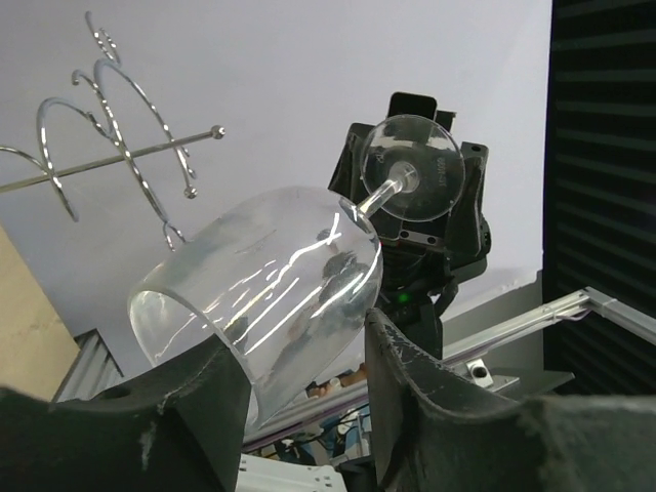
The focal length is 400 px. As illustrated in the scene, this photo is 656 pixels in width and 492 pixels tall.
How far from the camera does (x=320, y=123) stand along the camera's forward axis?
0.646 metres

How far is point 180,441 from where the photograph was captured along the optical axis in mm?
63

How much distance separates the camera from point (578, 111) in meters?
2.006

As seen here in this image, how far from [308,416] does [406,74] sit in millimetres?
668

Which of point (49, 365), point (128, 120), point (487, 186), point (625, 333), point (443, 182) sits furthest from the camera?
point (625, 333)

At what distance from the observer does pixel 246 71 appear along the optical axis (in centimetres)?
58.3

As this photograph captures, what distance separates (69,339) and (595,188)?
7.705 feet

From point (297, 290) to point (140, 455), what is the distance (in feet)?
0.270

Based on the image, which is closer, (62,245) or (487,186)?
(62,245)

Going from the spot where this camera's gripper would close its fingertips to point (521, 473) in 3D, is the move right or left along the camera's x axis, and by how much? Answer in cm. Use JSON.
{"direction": "right", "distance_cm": 2.3}

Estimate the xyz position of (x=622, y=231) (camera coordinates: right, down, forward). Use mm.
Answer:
(1463, -93, 1990)

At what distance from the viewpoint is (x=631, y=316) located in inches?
29.55

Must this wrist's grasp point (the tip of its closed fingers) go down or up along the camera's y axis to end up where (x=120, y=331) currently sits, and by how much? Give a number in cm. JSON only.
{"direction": "down", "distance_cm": 11.2}

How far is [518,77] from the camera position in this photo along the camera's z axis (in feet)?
2.394

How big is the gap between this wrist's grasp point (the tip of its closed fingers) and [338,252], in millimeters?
26

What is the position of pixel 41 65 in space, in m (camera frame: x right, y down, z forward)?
(-0.379, -0.240, 0.512)

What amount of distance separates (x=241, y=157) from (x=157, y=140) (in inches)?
4.86

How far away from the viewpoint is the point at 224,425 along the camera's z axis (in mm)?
87

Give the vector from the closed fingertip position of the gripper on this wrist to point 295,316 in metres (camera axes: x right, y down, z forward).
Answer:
(-0.004, -0.003, -0.017)

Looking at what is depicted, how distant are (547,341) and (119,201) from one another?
310.8cm

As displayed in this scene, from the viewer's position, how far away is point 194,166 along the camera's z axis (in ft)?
1.996

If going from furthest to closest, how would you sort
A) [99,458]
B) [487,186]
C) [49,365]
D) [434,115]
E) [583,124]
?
[583,124]
[487,186]
[49,365]
[434,115]
[99,458]

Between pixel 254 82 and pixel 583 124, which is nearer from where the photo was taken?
pixel 254 82

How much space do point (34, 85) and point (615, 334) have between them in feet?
9.218

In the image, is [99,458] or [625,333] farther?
[625,333]

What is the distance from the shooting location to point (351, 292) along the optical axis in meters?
0.151

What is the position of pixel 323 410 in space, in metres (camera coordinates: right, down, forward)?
(-0.020, 0.329, 0.812)
